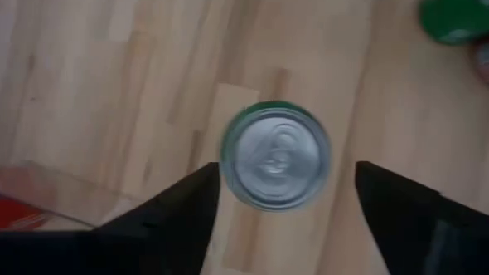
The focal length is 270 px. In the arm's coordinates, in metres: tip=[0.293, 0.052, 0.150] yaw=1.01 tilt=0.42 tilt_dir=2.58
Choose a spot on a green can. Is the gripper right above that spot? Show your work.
Green can: at (471, 6)
Going straight down, the gripper lands at: (279, 168)
Gap right in the image ≈ 0.152 m
Gap up in the image ≈ 0.118 m
Image right, in the arm's axes = (cos(yaw), sin(yaw)) = (cos(1.01), sin(1.01)) = (0.532, 0.847)
Image up, in the arm's axes = (-sin(yaw), cos(yaw)) = (-0.847, 0.532)
Move = gap right * image right + gap up * image up = 0.152 * (0.532, 0.847) + 0.118 * (-0.847, 0.532) = (-0.019, 0.192) m
Target = tip + move = (0.293, 0.052) + (-0.019, 0.192) = (0.274, 0.244) m
Length of the move = sqrt((-0.019)^2 + 0.192^2) = 0.193 m
Lined up (within 0.02 m)? 0.193 >= 0.02, so no
